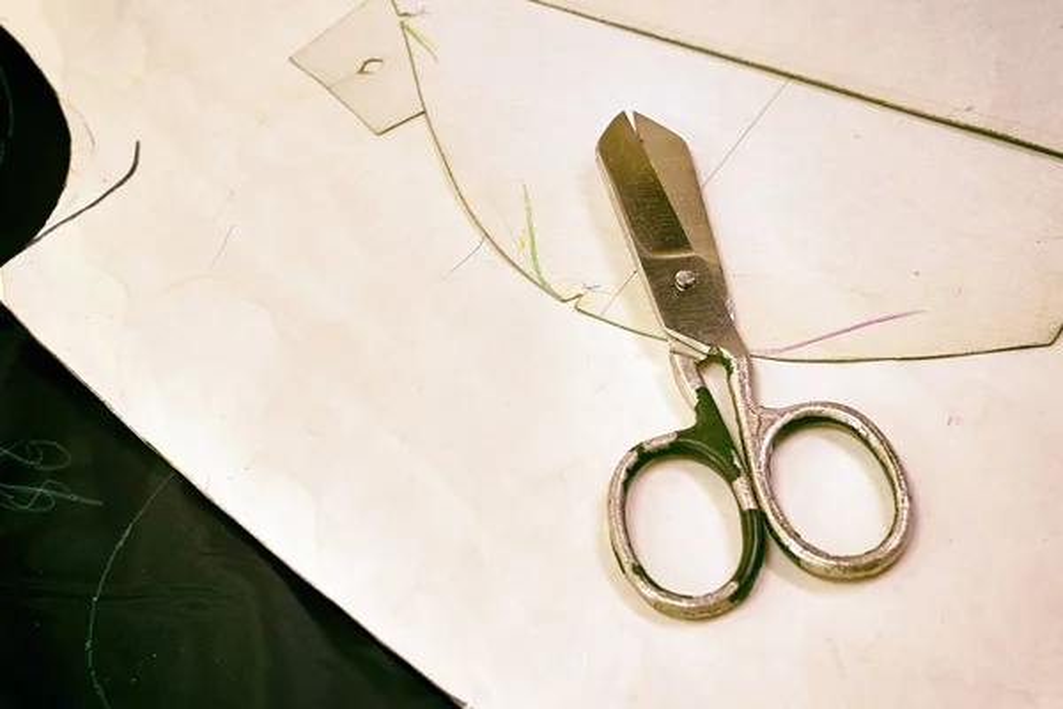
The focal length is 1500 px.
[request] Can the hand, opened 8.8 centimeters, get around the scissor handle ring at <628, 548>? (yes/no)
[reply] yes
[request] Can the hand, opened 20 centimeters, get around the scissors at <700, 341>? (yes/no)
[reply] yes
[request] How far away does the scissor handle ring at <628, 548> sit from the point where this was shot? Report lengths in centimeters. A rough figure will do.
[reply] About 44 centimeters from the camera.
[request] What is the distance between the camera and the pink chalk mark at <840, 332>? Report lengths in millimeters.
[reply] It's about 479 millimeters away.
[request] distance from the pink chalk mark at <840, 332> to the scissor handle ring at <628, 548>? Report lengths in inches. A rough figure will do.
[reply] Approximately 4 inches.
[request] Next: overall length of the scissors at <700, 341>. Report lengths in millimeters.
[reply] Estimated 156 millimeters.
